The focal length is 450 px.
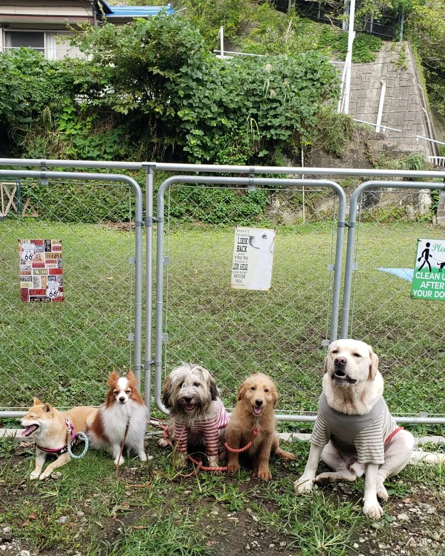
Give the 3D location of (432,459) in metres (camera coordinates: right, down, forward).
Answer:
(1.53, 1.32, 3.32)

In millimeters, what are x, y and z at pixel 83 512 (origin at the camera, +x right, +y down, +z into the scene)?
(-806, 1360, 2637)

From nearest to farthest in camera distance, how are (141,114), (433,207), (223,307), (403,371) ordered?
1. (403,371)
2. (223,307)
3. (433,207)
4. (141,114)

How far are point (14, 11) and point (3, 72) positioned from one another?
7.28 meters

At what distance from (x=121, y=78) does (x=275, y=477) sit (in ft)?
34.1

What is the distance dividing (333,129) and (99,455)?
11.2 meters

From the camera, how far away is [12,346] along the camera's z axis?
4.84 m

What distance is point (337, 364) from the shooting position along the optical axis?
8.64 feet

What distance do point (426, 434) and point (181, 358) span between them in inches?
92.8

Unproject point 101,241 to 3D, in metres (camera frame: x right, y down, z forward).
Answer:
(-1.85, -0.55, 6.99)

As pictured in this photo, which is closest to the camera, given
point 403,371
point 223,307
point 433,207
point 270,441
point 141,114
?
point 270,441

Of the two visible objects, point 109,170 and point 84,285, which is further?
point 109,170

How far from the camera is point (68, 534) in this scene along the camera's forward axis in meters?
2.45

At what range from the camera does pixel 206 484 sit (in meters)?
2.95

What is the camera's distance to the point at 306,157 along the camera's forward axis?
12.3 m

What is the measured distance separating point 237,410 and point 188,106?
9347 mm

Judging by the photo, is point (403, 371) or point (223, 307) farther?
point (223, 307)

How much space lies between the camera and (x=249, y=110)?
37.1ft

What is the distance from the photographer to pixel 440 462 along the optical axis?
3.29 meters

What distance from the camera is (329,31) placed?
64.4ft

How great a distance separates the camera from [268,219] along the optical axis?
8.55m

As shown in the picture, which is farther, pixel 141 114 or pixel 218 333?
pixel 141 114

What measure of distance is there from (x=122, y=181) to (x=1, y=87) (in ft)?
30.3
